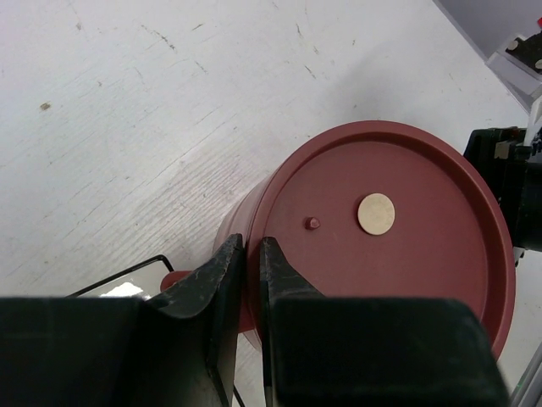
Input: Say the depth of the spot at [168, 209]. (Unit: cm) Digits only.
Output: 27
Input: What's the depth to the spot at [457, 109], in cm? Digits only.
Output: 36
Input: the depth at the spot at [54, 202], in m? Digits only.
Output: 0.25
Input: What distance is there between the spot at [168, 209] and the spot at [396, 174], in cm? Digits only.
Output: 17
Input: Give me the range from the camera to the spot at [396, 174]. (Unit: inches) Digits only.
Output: 7
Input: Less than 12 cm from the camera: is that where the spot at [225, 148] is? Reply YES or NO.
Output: NO
